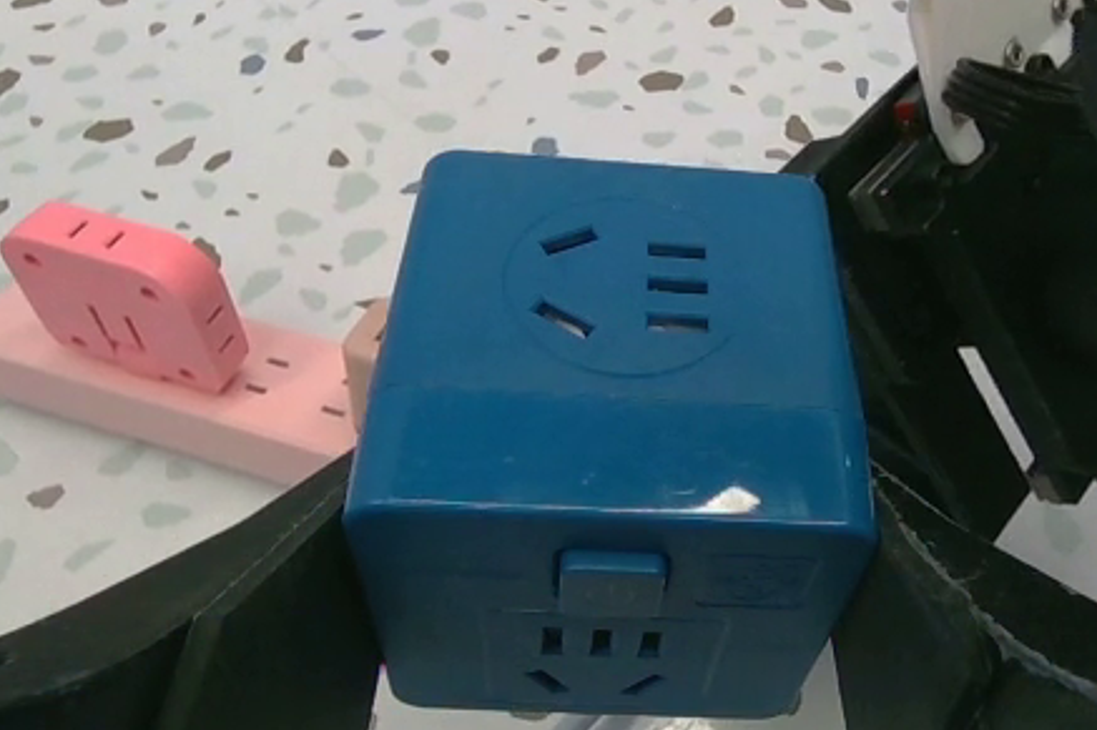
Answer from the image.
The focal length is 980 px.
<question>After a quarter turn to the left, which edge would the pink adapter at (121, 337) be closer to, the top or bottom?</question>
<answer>Bottom</answer>
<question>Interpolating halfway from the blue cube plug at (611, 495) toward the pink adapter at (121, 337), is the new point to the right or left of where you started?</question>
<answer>Left</answer>
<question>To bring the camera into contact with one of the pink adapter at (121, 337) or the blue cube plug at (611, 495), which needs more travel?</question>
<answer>The pink adapter</answer>
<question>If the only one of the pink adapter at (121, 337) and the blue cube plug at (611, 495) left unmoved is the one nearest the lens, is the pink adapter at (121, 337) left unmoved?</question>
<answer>No</answer>
